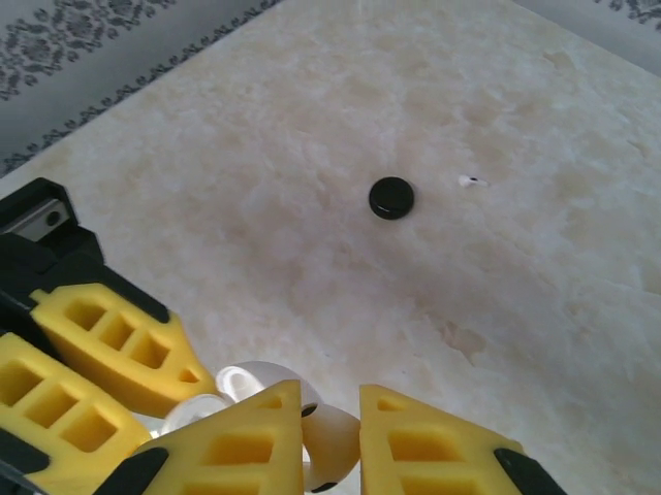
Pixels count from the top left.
Operator: If this image were a map with north pointing up, which of the black round puck or the white earbud at (333,438) would lie further north?
(A) the black round puck (B) the white earbud
Robot: A
Operator: Would an on-camera flash light the black round puck less strongly than the white earbud at (333,438)?
(A) no (B) yes
Robot: B
Operator: A gripper starting at the camera moves straight at a fixed speed. Which of the white earbud at (333,438) or the black round puck takes more time to reach?
(A) the black round puck (B) the white earbud
Robot: A
Operator: Moving your eyes downward from the top of the picture, which do you hit first: the black round puck or the white earbud at (333,438)?
(A) the white earbud (B) the black round puck
Robot: B
